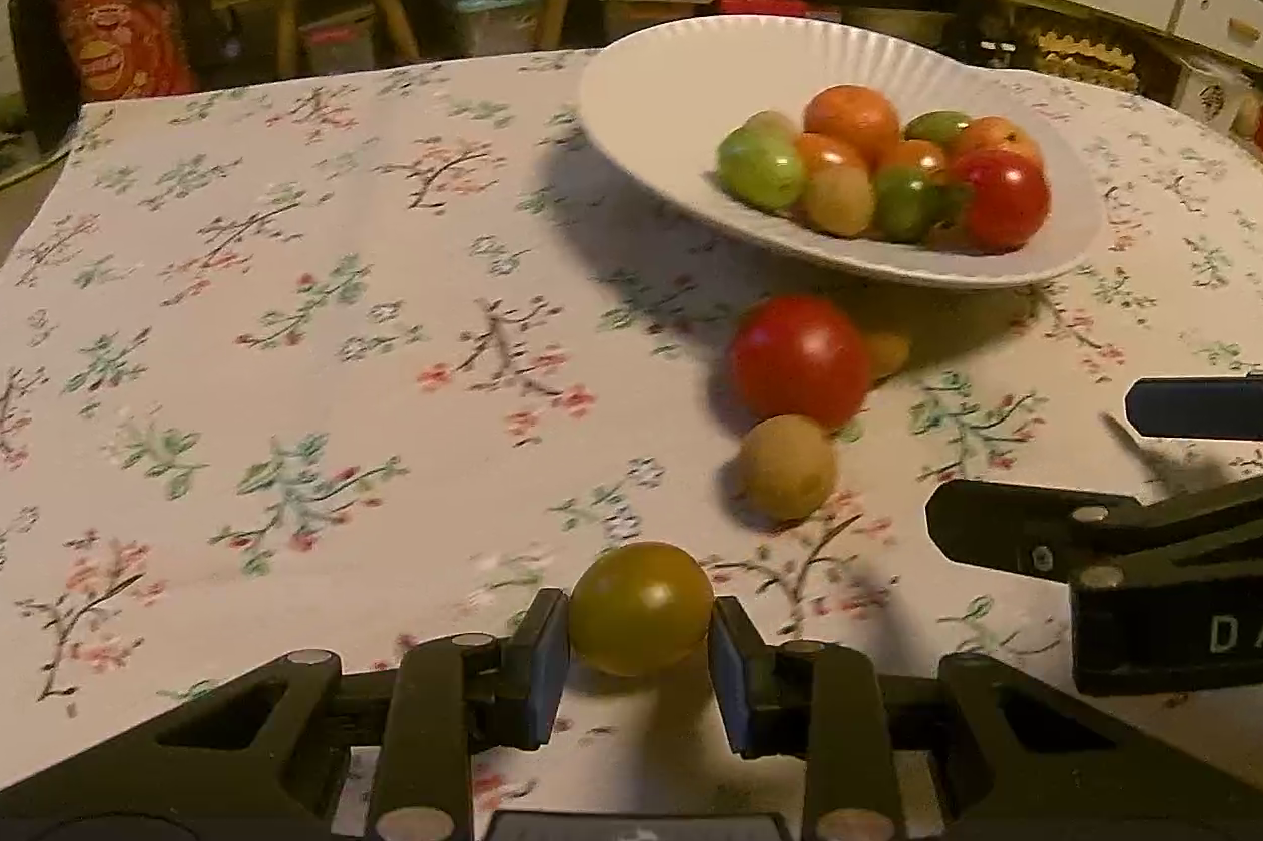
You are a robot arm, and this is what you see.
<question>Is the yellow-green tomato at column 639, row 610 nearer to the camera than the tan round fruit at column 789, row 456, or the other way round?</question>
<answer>The yellow-green tomato</answer>
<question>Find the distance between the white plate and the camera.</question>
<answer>Around 28.3 cm</answer>
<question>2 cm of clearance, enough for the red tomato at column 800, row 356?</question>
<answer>No</answer>
